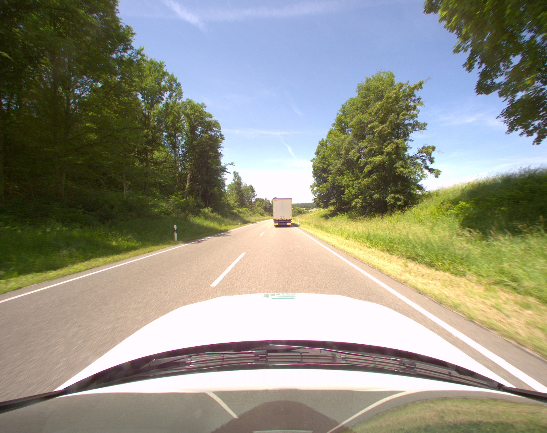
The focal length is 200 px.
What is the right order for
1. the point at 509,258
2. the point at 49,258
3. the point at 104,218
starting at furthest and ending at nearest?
1. the point at 104,218
2. the point at 49,258
3. the point at 509,258

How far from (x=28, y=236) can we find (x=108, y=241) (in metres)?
3.29

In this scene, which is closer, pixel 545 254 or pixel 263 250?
pixel 545 254

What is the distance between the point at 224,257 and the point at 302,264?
3.14 metres

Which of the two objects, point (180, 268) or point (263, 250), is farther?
point (263, 250)

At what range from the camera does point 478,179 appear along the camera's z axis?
15570 millimetres

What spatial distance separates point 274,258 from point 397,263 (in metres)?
4.07

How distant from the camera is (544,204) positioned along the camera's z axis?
7657 mm

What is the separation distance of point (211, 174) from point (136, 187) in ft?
58.5

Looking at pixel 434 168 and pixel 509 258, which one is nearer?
pixel 509 258

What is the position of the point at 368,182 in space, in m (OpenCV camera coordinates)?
(8.31, -2.88, 18.57)

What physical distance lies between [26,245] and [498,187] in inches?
975

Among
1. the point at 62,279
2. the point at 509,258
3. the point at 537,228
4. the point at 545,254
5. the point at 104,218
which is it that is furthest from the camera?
the point at 104,218

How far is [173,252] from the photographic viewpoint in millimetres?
9052

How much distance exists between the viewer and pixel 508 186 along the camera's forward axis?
10.4 metres

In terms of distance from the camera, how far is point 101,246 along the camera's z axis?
11.3 meters

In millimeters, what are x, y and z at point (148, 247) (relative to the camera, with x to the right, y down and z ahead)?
(-6593, 1619, 10459)

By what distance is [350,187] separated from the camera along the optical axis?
22081mm

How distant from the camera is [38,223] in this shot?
39.8 feet

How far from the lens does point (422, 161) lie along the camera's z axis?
16692mm

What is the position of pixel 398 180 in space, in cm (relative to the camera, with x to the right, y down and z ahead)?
(1292, -360, 2181)

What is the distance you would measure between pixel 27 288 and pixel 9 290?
0.26 metres

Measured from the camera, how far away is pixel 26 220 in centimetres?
1183
